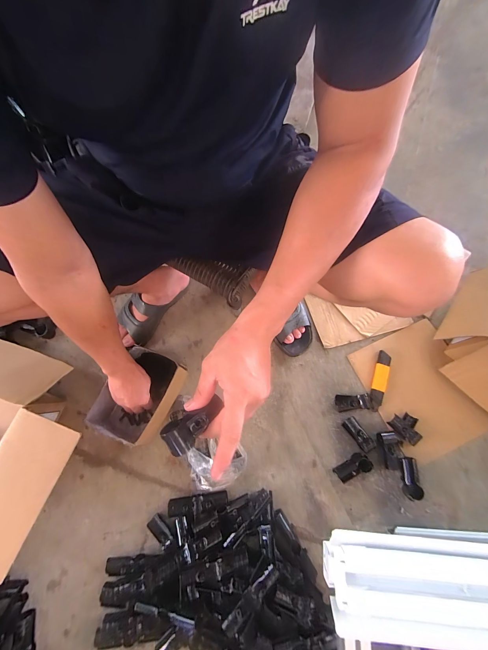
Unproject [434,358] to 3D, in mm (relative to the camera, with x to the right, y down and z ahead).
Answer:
(491, 85, 646)

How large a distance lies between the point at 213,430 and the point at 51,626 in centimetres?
65.4

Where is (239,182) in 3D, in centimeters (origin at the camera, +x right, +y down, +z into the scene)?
(-0.7, -21.8, 38.2)

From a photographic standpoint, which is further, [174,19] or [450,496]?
[450,496]

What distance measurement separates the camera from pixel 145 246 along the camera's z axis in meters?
0.462

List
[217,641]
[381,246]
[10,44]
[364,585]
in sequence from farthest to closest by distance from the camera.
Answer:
[217,641]
[364,585]
[381,246]
[10,44]

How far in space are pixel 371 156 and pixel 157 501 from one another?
745mm

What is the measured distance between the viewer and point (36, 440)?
0.481 m

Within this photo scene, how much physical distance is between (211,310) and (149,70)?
53.9cm

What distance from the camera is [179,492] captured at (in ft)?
1.920

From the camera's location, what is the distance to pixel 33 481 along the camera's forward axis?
0.462 meters

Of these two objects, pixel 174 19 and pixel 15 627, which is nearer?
pixel 174 19

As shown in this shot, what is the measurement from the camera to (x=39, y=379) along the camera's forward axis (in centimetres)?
56.1

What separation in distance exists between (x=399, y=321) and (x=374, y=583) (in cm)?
55.4

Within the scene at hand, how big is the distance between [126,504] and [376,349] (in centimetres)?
72.1

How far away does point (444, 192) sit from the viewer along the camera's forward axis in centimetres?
88.4

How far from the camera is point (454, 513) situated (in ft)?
1.843

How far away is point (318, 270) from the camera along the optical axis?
0.305 m

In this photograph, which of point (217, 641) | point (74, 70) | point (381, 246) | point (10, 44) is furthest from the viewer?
point (217, 641)

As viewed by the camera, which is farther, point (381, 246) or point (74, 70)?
point (381, 246)

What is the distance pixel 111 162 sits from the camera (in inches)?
13.48

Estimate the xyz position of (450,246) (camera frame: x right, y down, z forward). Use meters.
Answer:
(0.240, -0.092, 0.292)

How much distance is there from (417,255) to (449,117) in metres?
1.192
